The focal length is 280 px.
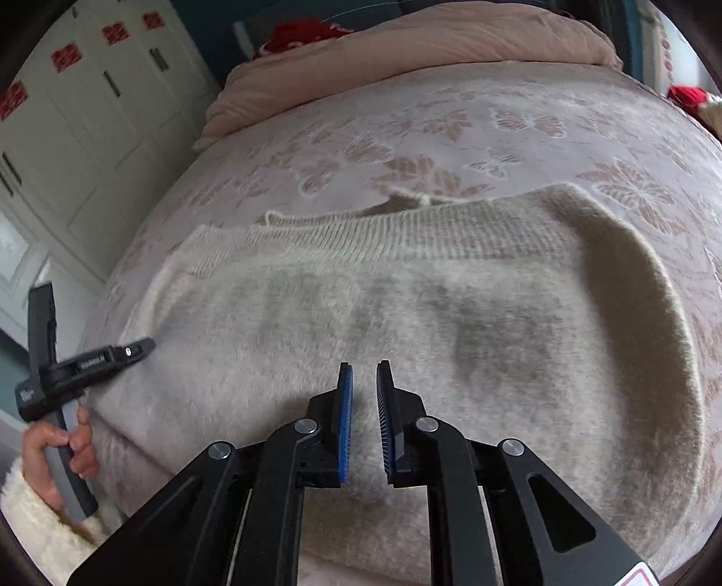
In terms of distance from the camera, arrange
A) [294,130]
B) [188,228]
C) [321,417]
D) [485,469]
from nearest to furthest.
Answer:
1. [485,469]
2. [321,417]
3. [188,228]
4. [294,130]

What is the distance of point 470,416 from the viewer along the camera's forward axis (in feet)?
0.419

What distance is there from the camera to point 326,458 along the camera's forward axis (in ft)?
0.231

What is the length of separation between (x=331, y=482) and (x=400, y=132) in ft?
1.523

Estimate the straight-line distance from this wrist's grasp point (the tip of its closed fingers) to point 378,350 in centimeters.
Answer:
3.6

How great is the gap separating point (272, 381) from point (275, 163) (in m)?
0.432

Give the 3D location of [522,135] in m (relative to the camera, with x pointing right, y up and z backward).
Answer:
(0.238, 0.251, -0.311)

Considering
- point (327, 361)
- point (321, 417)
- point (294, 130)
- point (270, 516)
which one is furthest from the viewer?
point (294, 130)

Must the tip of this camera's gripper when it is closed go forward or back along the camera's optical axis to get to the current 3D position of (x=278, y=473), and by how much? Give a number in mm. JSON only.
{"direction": "back", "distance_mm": 71}

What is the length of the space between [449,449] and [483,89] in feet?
2.329

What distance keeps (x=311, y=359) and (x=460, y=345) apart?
92mm

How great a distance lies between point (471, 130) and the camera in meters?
0.344

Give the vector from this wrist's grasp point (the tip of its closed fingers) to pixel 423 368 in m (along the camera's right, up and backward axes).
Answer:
(0.033, -0.001, -0.022)

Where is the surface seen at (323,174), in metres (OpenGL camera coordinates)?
(-0.057, 0.184, -0.368)

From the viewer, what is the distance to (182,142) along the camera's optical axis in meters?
1.257

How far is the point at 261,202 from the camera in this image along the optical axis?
377mm

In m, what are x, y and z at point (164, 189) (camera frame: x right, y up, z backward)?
(-1.127, 0.639, -1.189)

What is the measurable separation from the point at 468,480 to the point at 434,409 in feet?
0.269

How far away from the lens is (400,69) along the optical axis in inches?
24.76

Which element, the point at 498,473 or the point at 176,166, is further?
the point at 176,166

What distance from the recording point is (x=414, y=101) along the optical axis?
0.474m

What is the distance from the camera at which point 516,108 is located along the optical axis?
1.213 feet

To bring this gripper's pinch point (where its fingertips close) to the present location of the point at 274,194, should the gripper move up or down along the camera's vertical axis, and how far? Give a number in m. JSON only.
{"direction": "up", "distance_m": 0.197}

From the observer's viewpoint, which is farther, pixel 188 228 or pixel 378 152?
pixel 188 228

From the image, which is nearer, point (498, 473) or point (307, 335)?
point (498, 473)

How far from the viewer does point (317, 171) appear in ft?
1.240

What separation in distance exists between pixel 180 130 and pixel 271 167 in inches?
58.92
